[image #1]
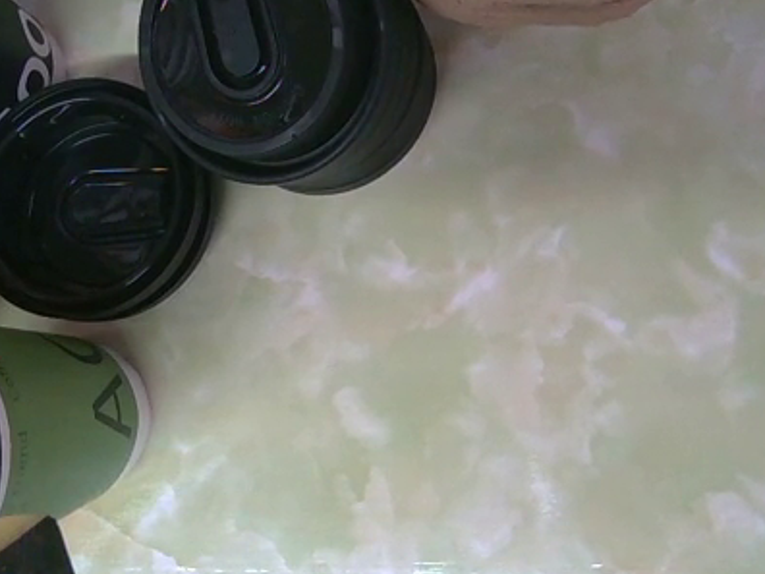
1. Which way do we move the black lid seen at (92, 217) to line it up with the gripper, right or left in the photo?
right
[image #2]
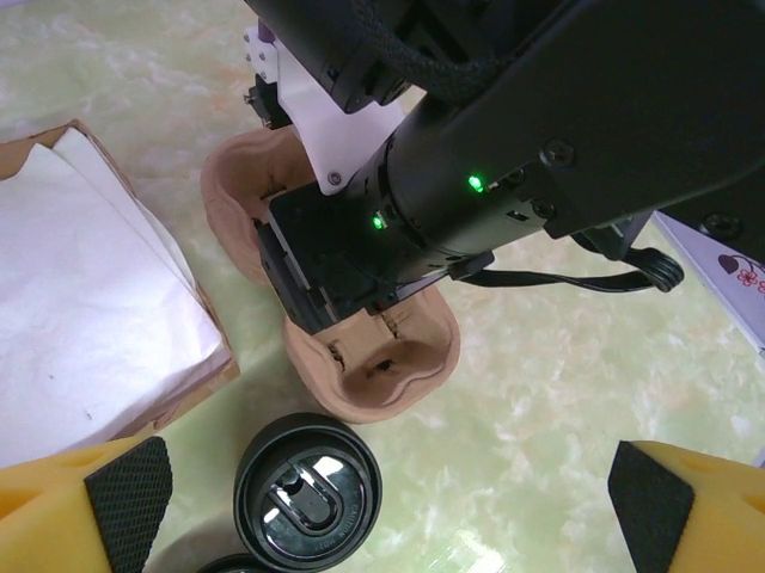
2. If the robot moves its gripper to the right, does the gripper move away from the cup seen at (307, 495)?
yes
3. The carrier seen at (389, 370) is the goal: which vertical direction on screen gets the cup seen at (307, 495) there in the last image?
up
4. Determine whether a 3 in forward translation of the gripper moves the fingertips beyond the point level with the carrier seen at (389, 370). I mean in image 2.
no
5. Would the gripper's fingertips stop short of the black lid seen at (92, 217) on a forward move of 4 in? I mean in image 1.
yes
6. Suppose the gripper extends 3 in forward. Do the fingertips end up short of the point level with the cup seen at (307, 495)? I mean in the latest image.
yes
